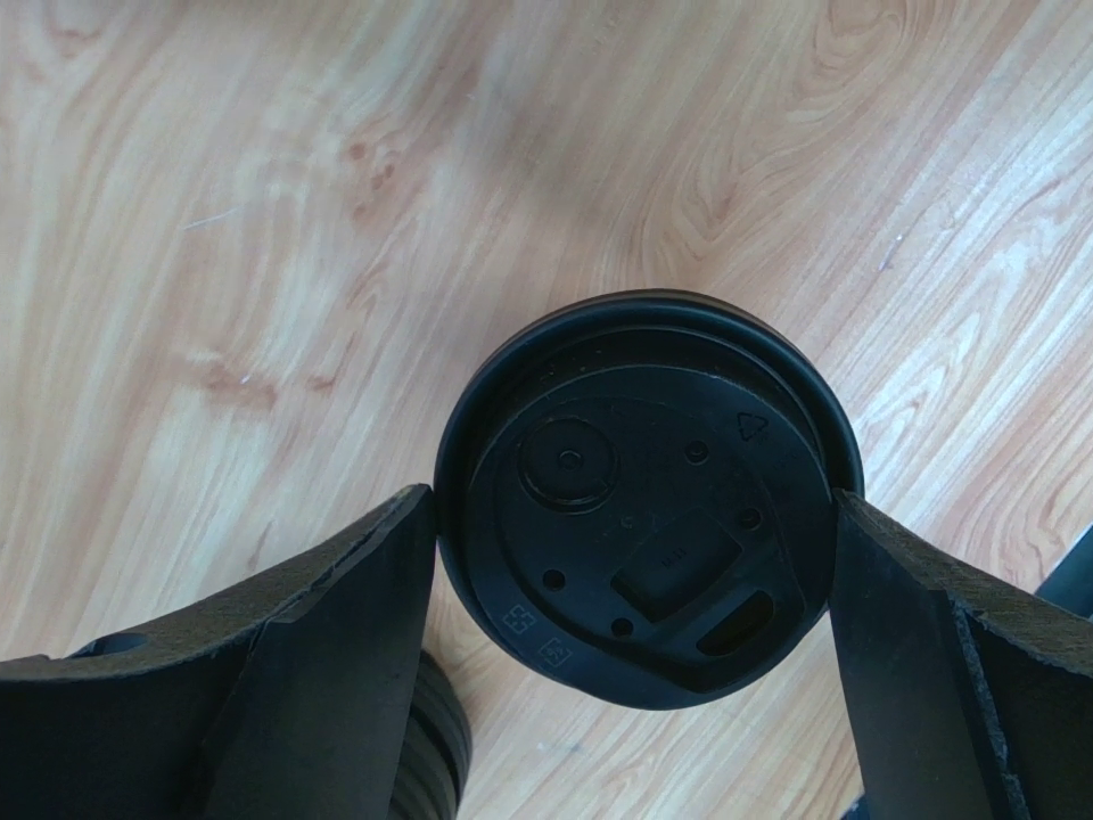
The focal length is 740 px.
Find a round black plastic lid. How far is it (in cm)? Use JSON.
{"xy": [650, 453], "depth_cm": 13.1}
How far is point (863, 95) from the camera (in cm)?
22.6
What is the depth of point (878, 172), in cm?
23.2
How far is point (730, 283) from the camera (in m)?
0.24
